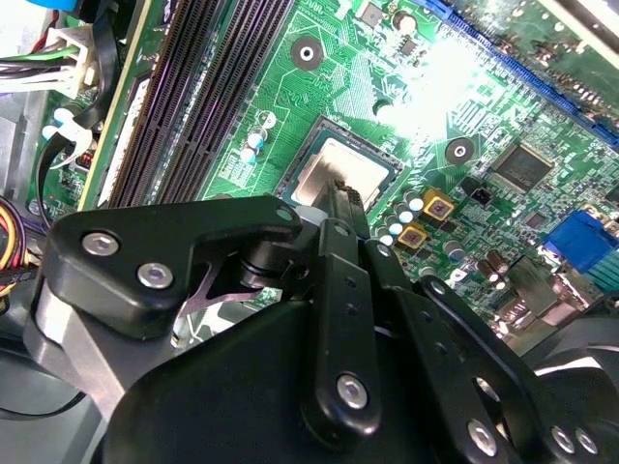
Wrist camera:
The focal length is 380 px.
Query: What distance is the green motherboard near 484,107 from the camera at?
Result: 15.3 cm.
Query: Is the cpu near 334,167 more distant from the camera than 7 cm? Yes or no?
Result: Yes.
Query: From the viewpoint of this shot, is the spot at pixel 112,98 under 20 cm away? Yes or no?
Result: Yes.
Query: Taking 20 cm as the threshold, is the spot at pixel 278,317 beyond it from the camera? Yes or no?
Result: No.
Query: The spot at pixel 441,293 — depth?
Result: 12.0 cm.
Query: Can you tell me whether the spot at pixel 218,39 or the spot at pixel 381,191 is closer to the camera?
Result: The spot at pixel 218,39.
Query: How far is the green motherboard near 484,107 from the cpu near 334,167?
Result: 6.5 cm.
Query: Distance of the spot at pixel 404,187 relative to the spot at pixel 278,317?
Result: 11.1 cm.
